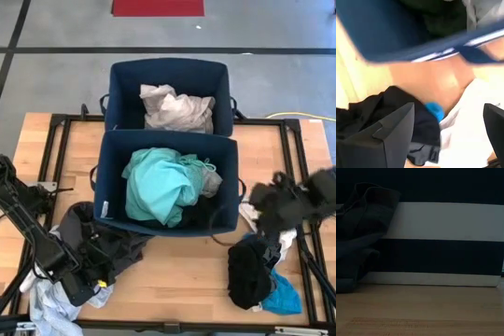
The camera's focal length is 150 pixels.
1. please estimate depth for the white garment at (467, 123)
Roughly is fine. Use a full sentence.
From the lens, the white garment at (467, 123) is about 36 cm away.
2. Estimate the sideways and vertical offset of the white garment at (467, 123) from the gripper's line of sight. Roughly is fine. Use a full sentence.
The planar move that aligns the end effector with the white garment at (467, 123) is 6 cm right and 16 cm down.
